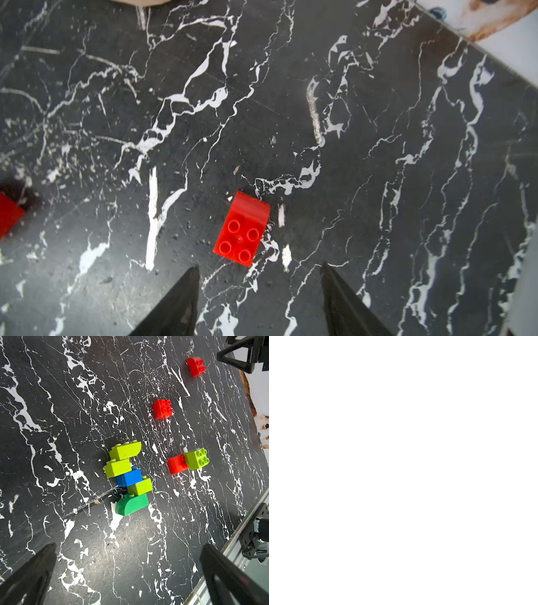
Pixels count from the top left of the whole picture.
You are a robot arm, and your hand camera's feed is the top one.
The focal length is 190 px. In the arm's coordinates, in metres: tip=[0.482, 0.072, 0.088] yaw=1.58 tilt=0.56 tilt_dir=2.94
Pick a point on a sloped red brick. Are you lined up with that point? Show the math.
Sloped red brick: pixel (241, 232)
Where the gripper would land: (253, 245)
Offset right in the picture ≈ -0.009 m
Offset up in the picture ≈ 0.009 m
Picture right, in the arm's axes = (cos(yaw), sin(yaw)) = (cos(1.58), sin(1.58)) = (-0.009, 1.000)
Picture up, in the arm's axes = (-sin(yaw), cos(yaw)) = (-1.000, -0.009)
Move = offset right × picture right + offset up × picture up = -0.009 × (-0.009, 1.000) + 0.009 × (-1.000, -0.009) = (-0.009, -0.009) m
New position = tip + move = (0.482, 0.072) + (-0.009, -0.009) = (0.473, 0.063) m
Distance to move = √((-0.009)² + (-0.009)²) = 0.013 m
Lined up (within 0.02 m)? 0.013 < 0.02, so yes
